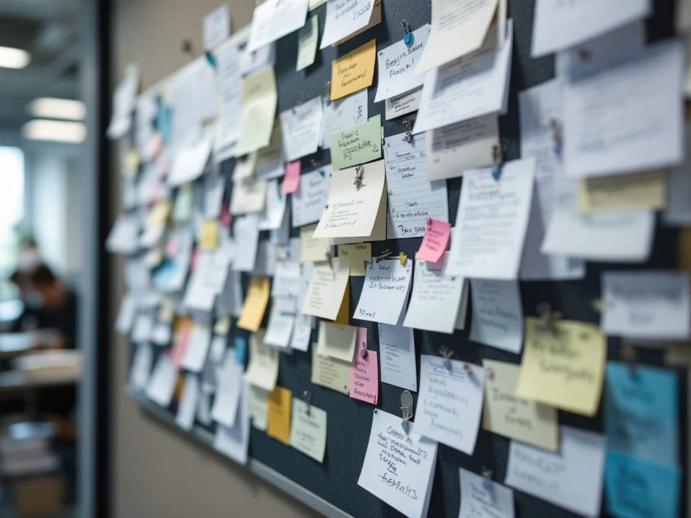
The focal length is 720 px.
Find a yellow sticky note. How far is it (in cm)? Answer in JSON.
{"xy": [563, 365], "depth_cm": 58.9}
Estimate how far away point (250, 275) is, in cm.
101.2
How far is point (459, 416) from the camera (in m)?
0.672
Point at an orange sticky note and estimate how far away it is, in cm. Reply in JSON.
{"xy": [353, 70], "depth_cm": 79.7}
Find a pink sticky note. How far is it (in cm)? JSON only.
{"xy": [364, 371], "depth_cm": 78.7}
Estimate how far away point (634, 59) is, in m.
0.549
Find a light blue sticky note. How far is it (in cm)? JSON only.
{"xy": [641, 411], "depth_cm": 55.4}
